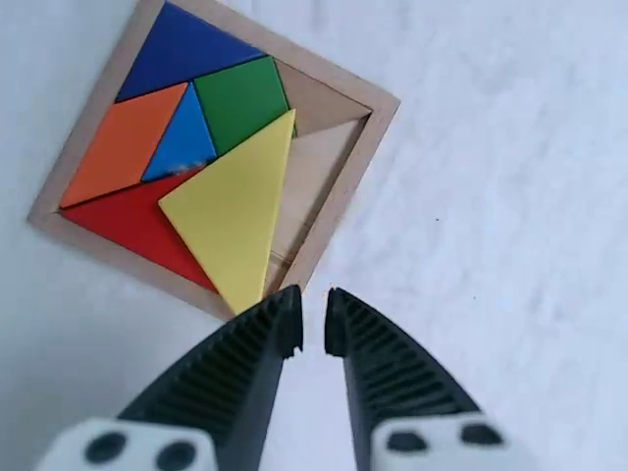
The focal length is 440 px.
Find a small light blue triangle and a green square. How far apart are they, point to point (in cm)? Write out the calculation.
Small light blue triangle: pixel (186, 142), depth ~ 18.9 cm
Green square: pixel (240, 98), depth ~ 19.1 cm
Offset across the image ~ 3.0 cm
Depth offset = 19.1 - 18.9 = 0.2 cm
Straight-line distance = sqrt(offset across the image**2 + depth offset**2) = sqrt(3.0**2 + 0.2**2) = 3.0 cm
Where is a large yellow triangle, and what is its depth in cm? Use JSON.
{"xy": [235, 211], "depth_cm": 19.2}
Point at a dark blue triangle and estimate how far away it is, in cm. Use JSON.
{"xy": [177, 49], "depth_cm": 19.0}
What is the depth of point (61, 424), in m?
0.20
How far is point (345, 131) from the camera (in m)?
0.20
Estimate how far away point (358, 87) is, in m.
0.20
